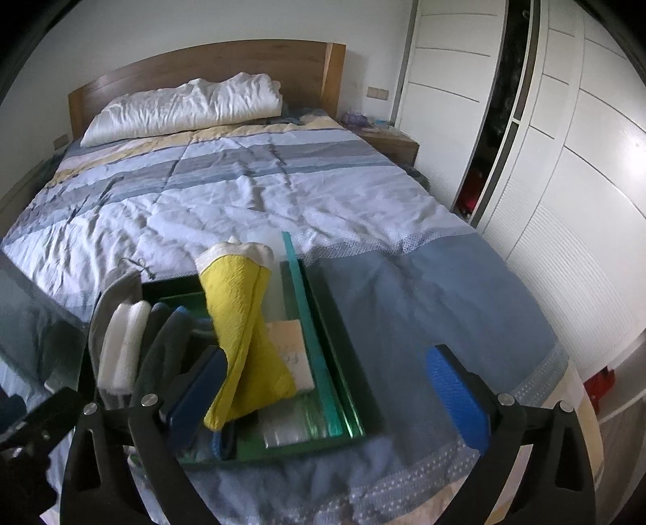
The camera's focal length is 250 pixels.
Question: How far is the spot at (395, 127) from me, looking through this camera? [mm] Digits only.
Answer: 1604

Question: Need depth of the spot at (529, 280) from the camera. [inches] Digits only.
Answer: 36.8

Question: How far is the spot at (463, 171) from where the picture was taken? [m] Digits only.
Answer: 1.168

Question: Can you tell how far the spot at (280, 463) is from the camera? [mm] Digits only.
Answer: 178

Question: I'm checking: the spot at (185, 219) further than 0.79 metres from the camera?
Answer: No.

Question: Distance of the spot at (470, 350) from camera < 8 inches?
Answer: No.

